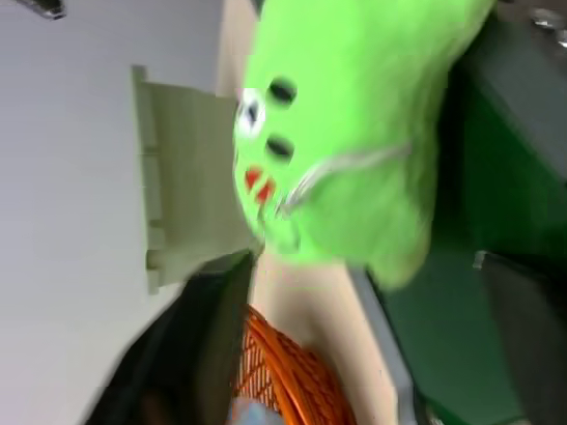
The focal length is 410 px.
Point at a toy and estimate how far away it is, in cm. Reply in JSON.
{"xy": [343, 144], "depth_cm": 9.5}
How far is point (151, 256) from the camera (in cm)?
45.9
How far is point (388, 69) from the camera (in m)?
0.088
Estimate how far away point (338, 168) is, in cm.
9.7
